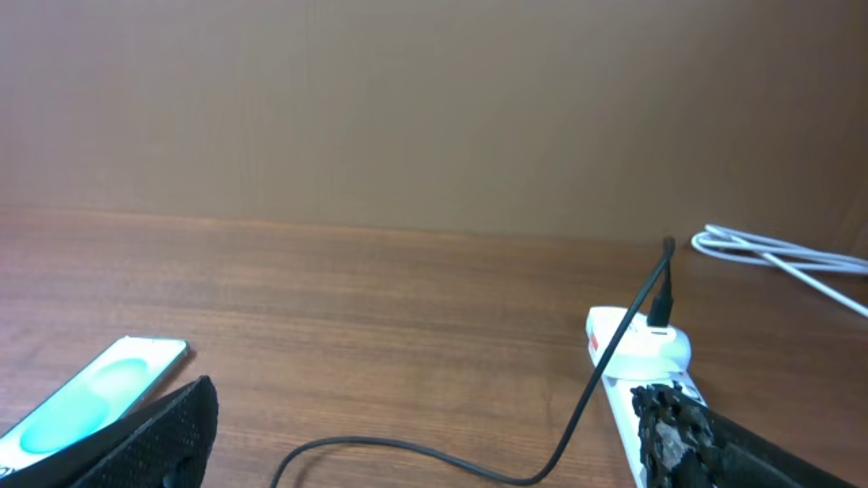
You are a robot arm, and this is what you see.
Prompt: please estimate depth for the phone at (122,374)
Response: 35.1 centimeters

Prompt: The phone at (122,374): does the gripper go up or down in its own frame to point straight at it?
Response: down

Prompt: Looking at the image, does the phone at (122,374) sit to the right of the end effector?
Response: no

